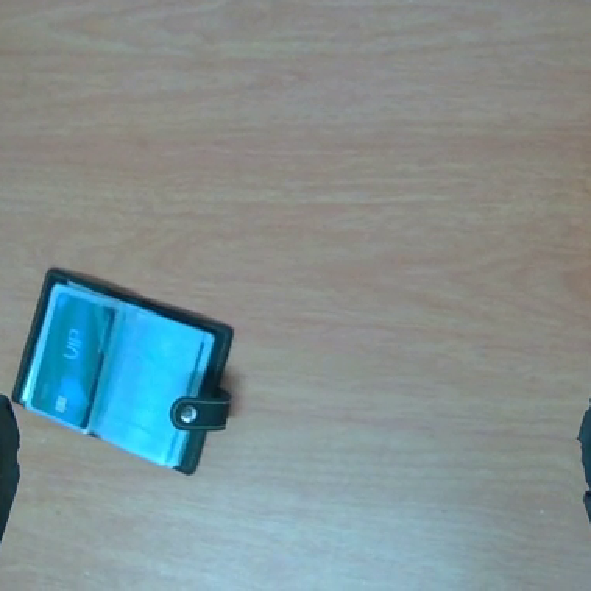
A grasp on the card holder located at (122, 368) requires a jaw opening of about 10.3 cm.
